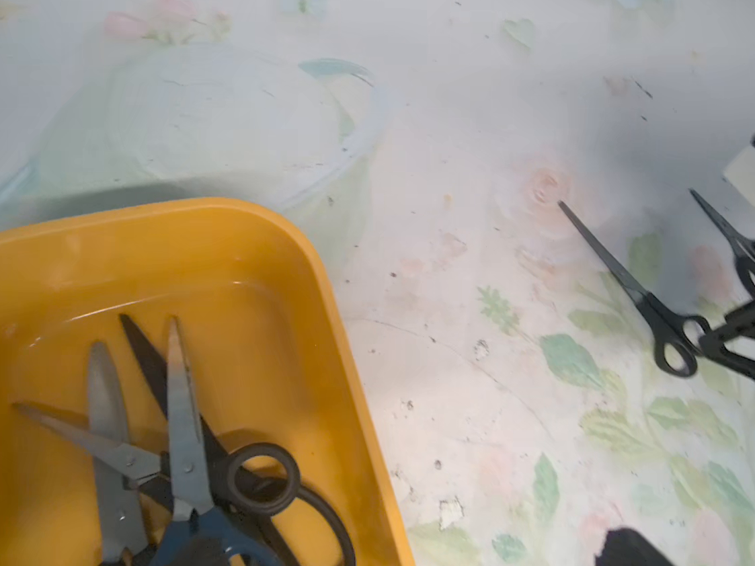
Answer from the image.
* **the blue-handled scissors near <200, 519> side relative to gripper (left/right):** left
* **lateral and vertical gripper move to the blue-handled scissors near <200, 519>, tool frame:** left by 3.6 inches, down by 3.4 inches
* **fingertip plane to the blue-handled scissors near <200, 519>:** 2.7 inches
